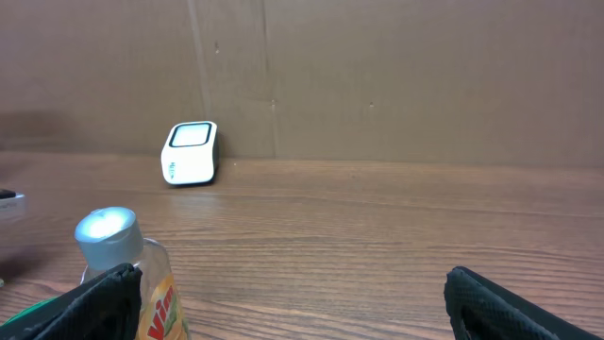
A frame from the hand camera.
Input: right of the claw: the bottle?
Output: no
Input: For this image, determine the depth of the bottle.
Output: The bottle sits about 167 mm away.
